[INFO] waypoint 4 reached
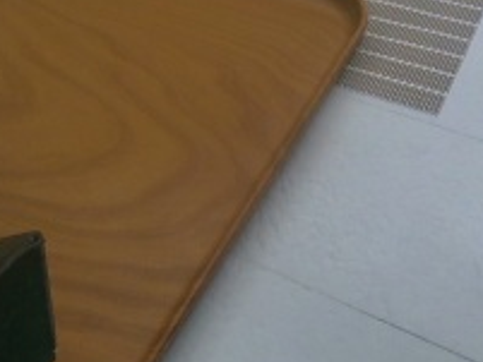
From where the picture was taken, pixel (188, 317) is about 7.3 inches away.
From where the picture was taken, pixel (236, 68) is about 9.8 inches away.
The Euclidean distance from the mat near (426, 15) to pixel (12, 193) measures 8.3 inches.
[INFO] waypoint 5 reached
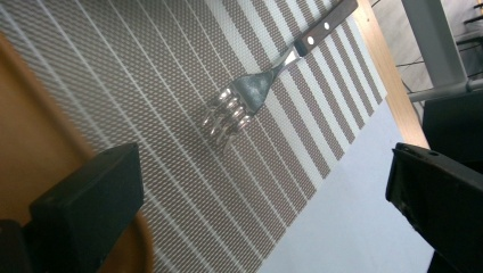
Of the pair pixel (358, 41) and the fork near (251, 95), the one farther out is pixel (358, 41).
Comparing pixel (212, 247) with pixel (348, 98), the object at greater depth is pixel (348, 98).
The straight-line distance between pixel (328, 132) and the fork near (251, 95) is 3.1 inches.
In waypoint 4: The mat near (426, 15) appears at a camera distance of 10.4 inches.
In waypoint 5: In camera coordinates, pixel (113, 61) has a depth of 4.3 inches.
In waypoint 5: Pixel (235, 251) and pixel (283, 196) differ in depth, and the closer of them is pixel (235, 251).
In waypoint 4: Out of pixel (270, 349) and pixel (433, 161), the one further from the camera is pixel (433, 161).
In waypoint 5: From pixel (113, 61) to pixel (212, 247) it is 4.0 inches.
